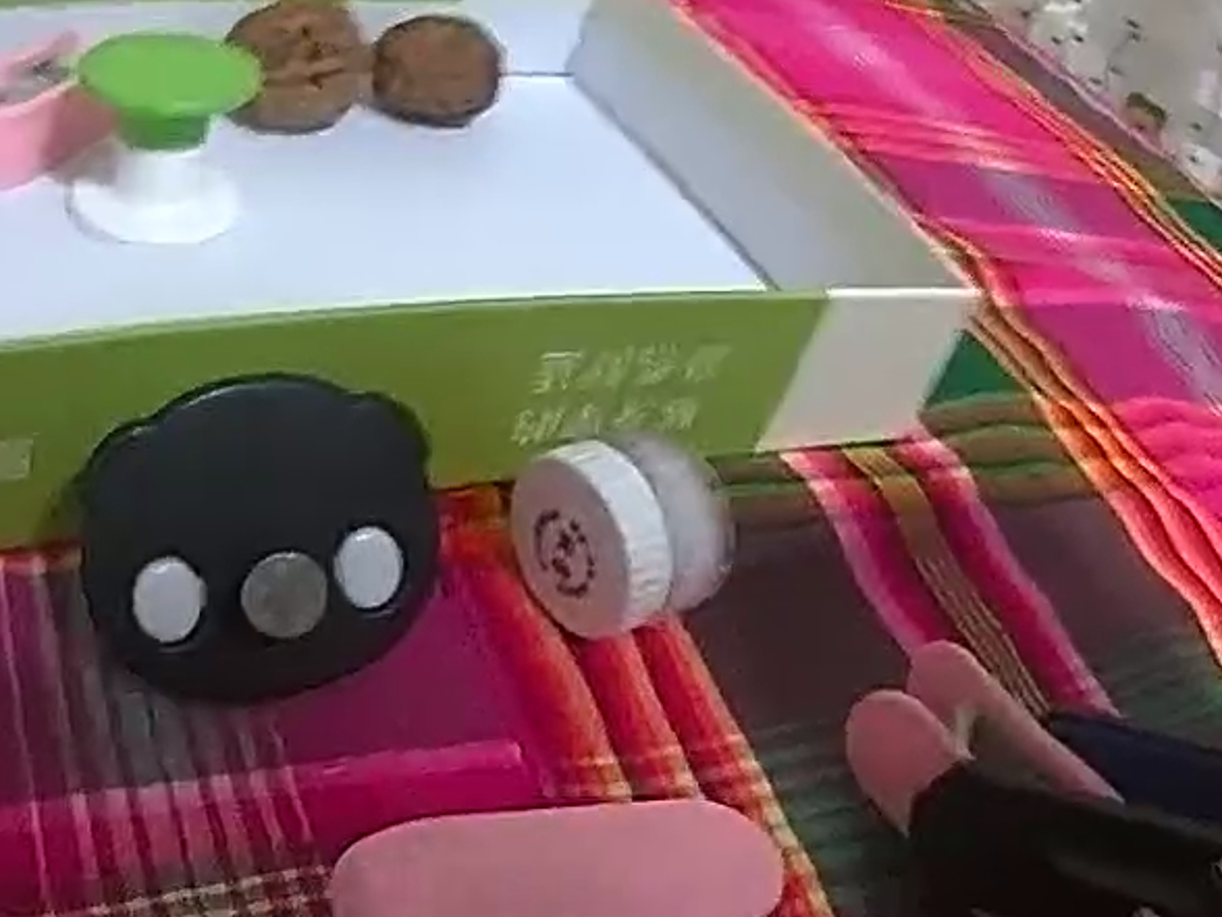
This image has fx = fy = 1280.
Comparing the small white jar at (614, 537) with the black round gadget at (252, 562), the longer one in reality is the black round gadget.
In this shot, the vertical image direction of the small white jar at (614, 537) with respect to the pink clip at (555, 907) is up.
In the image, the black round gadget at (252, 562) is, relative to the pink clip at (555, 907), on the left.
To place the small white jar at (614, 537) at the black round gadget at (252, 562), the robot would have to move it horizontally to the left in the image.
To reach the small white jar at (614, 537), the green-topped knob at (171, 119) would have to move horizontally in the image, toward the right.
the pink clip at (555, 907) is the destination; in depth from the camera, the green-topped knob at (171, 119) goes closer
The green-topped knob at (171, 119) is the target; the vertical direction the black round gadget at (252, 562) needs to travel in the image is up.
